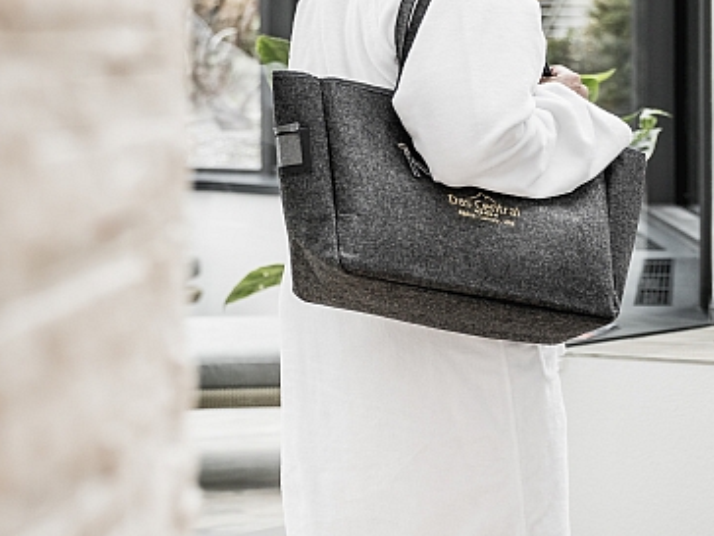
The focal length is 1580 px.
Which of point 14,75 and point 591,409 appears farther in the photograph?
point 591,409

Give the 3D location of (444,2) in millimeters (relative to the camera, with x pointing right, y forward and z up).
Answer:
(104, 1879, 317)

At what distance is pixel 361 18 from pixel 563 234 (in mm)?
369

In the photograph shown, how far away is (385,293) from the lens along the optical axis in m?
1.88

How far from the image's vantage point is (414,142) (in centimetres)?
190

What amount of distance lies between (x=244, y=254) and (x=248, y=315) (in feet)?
0.42

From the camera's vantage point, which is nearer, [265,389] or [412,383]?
[412,383]

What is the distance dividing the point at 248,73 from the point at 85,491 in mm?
2725

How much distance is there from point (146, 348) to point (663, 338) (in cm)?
298

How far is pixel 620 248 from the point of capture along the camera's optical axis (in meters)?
2.09

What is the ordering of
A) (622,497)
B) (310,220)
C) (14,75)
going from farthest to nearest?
(622,497) > (310,220) > (14,75)

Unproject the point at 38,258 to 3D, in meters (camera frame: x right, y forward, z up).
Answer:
(-0.06, 0.29, 0.00)

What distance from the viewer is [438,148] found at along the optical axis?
1.86 m

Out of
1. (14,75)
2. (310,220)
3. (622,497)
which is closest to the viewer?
(14,75)

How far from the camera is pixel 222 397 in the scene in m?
3.19

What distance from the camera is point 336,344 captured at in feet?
6.72

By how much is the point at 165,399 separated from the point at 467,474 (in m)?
1.70

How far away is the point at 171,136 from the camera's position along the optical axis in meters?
0.35

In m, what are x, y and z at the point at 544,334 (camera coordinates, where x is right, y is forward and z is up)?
(0.23, 1.97, -0.08)

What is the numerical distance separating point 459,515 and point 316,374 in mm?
258

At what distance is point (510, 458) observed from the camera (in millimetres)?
2041

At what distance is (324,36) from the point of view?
2.03 metres
